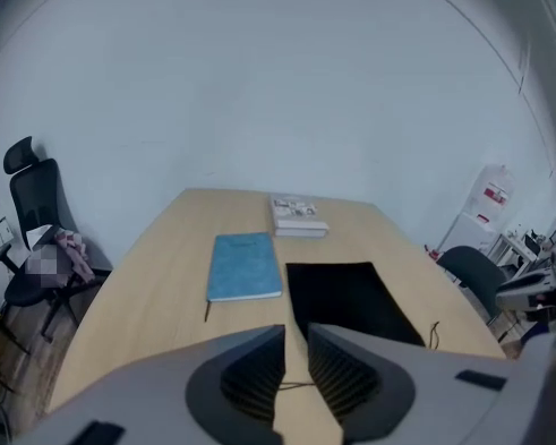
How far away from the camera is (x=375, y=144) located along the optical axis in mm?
756

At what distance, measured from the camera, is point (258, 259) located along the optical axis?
390mm

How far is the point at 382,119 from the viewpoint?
0.693m

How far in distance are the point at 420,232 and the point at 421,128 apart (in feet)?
2.537

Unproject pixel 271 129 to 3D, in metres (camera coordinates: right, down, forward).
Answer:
(-0.034, -0.405, 0.710)

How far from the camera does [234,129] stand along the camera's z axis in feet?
2.292

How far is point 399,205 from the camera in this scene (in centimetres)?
93.5

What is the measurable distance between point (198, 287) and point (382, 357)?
13.67 inches

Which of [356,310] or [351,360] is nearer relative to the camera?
[351,360]

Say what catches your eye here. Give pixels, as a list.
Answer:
- cord (291,385)

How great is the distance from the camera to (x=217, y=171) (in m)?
0.778

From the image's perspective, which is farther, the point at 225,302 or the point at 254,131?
the point at 254,131

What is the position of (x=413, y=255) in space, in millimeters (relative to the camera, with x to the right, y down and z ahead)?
(492, 109, 501)

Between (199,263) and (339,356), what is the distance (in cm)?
37.9

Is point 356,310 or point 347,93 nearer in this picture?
point 356,310

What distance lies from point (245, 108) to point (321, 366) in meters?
0.827

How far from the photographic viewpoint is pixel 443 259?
0.677 meters

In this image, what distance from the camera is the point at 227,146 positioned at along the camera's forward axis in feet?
2.396
